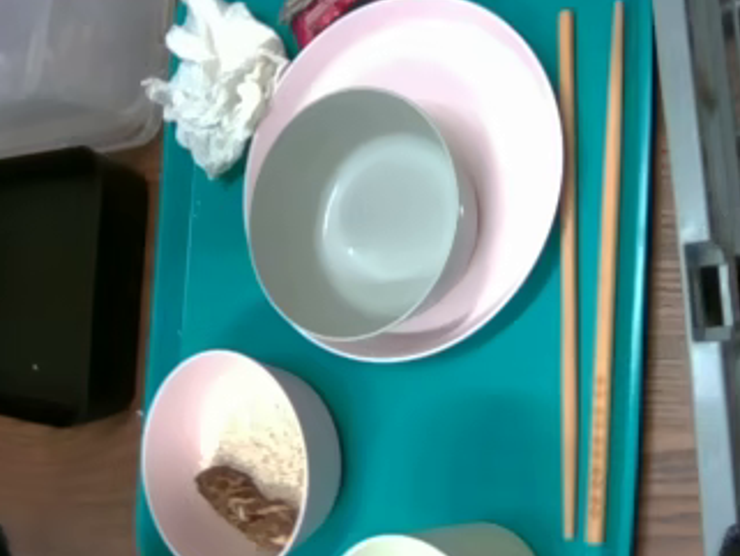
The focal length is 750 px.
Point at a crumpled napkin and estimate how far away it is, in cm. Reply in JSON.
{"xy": [215, 65], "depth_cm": 44.8}
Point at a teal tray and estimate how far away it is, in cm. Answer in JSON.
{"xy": [413, 432], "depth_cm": 38.0}
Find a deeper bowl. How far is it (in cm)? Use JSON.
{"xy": [356, 213], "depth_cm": 40.1}
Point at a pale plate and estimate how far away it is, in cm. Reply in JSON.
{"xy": [517, 132], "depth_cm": 34.7}
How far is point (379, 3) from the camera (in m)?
0.383
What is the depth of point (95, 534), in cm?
51.8
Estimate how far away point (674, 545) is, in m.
0.309
